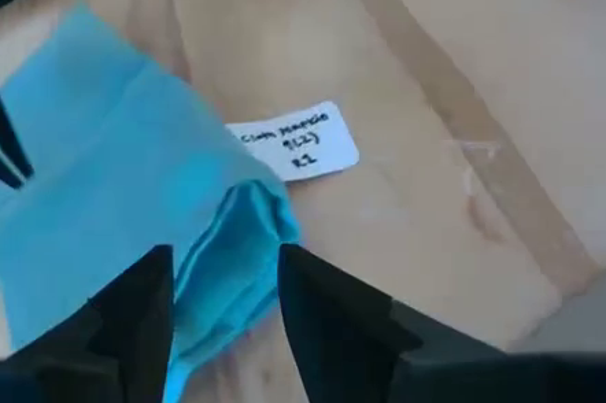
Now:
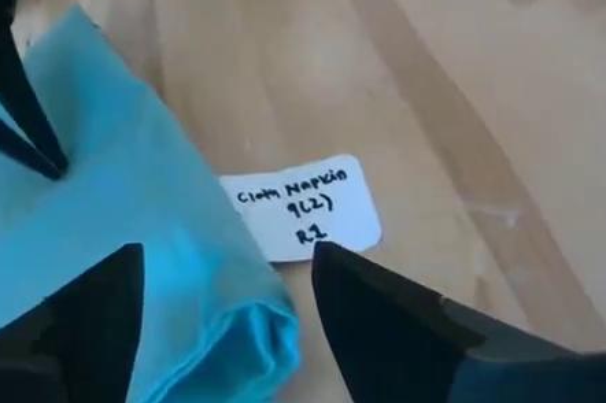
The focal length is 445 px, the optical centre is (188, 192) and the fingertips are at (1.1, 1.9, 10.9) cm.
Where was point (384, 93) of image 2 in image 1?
[375, 56]
